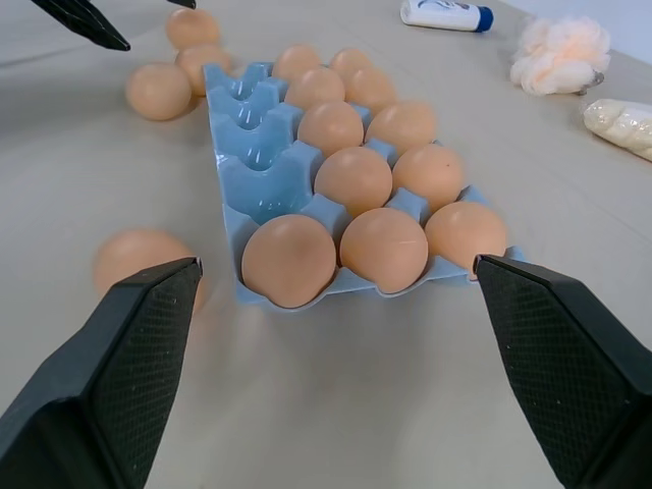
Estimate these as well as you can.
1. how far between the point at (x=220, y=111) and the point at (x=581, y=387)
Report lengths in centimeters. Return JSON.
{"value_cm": 27.7}
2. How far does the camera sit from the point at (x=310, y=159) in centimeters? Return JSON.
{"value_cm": 23.5}
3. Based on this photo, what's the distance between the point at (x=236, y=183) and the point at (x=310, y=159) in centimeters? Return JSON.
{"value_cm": 4.4}
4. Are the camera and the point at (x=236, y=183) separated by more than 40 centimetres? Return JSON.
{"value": false}
